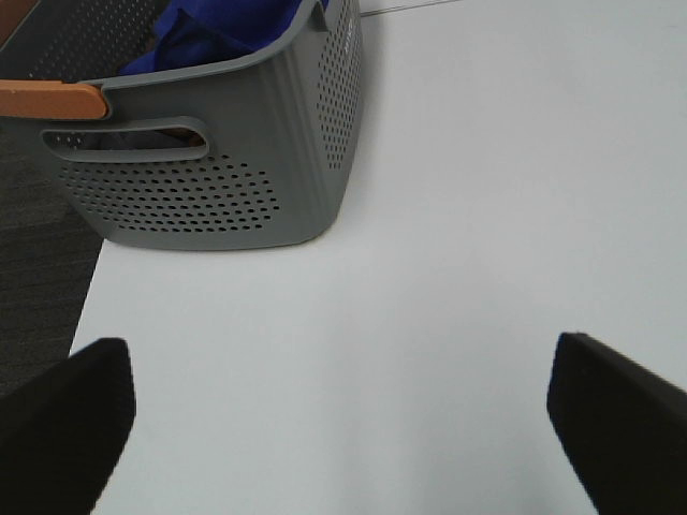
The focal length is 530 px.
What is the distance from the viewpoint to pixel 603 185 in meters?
0.45

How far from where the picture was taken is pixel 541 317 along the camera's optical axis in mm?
388

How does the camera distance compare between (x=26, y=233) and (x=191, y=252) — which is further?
(x=26, y=233)

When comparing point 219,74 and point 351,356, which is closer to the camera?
point 219,74

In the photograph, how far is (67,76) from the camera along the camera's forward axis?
48.9cm

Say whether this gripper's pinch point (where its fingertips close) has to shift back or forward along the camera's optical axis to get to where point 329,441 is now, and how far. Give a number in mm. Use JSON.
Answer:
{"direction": "forward", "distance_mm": 237}

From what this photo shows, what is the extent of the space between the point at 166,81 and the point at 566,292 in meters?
0.31

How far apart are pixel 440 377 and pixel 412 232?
0.13 meters

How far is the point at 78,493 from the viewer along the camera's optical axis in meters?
0.10

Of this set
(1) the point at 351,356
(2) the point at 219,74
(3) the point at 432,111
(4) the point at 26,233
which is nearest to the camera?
(2) the point at 219,74

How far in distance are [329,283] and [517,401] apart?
167 mm

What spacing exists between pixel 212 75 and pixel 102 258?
262mm

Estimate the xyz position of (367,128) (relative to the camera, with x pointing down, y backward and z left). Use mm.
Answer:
(-110, -547, -27)

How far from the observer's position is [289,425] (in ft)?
1.21

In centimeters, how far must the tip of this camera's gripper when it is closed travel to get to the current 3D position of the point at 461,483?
25.2

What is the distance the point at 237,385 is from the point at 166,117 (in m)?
0.20

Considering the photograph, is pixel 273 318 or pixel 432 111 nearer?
pixel 273 318

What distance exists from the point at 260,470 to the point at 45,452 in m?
0.29

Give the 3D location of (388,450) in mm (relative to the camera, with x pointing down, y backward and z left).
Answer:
(141, -348, -30)

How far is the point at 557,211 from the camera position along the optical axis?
44.4 cm

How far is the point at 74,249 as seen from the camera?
1539 mm

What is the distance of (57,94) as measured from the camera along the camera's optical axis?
12.75 inches

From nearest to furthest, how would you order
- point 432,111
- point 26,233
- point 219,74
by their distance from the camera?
point 219,74 < point 432,111 < point 26,233

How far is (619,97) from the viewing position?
51.6 cm

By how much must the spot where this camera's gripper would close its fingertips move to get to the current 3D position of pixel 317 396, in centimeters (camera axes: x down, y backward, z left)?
(8.4, -25.8, 1.7)

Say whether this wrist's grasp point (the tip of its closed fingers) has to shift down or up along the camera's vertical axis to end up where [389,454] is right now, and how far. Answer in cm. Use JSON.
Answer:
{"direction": "down", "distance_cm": 11.1}

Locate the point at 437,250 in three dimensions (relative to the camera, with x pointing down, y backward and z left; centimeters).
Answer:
(1.4, -44.0, -8.0)
